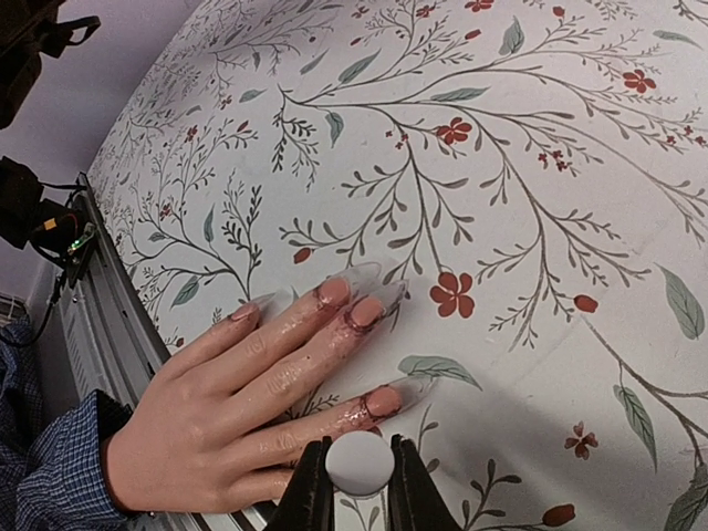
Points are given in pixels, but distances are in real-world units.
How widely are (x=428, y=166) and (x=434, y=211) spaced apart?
0.023m

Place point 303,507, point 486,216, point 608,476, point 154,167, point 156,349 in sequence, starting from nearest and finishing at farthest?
point 303,507 < point 608,476 < point 486,216 < point 156,349 < point 154,167

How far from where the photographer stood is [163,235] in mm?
268

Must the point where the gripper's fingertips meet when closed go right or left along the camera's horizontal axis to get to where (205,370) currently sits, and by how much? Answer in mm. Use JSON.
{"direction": "left", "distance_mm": 67}

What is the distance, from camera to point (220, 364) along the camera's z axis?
5.89 inches

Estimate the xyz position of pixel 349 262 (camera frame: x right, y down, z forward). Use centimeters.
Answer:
(-0.3, 0.0, 16.4)

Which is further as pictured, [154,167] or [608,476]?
[154,167]

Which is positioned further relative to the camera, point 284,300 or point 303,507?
point 284,300

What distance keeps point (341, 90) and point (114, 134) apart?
1.542 feet

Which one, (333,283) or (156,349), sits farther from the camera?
(156,349)

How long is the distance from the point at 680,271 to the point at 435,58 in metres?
0.155

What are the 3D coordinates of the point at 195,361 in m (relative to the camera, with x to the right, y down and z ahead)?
(-0.079, 0.048, 0.170)

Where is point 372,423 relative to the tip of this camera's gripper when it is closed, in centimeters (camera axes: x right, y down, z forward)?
(0.5, 0.5, 3.3)

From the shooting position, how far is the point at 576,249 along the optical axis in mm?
115

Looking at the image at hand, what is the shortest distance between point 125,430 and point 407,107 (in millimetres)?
228

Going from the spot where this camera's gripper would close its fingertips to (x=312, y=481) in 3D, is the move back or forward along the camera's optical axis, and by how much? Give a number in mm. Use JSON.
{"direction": "back", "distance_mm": 23}

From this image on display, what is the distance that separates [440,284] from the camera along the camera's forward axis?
13.9cm

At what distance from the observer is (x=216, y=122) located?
281 millimetres

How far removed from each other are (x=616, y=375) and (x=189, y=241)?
9.81 inches

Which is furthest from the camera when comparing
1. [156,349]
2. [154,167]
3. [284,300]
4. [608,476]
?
[154,167]

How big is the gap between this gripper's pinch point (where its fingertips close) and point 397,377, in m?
0.046

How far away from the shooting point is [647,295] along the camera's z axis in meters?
0.097

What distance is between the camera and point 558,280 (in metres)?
0.116

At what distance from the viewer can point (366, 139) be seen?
182mm

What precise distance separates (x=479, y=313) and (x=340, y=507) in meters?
0.085

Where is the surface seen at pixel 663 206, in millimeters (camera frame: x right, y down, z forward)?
(107, -20, 100)

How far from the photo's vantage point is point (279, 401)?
0.136 m
